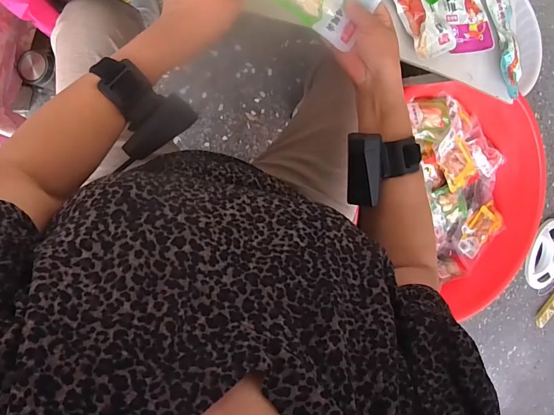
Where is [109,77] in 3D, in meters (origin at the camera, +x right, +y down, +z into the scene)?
(-0.136, -0.106, 0.279)

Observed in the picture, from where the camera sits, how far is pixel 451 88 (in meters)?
0.963

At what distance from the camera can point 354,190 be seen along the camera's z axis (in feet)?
1.225

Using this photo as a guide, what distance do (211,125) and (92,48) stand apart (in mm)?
485

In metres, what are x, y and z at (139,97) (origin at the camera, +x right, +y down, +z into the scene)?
(-0.115, -0.092, 0.298)

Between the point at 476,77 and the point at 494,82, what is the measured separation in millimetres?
37

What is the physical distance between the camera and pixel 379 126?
1.266 feet

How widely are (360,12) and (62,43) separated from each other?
1.156 ft

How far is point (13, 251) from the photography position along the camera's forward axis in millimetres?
184

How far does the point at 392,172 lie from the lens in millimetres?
380

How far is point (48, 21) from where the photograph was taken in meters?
0.436

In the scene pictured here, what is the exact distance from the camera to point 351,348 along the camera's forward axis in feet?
0.671

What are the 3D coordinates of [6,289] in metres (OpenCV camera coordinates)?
(-0.137, 0.050, 0.162)

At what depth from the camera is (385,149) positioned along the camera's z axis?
378mm

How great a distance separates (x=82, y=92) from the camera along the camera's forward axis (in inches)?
10.63
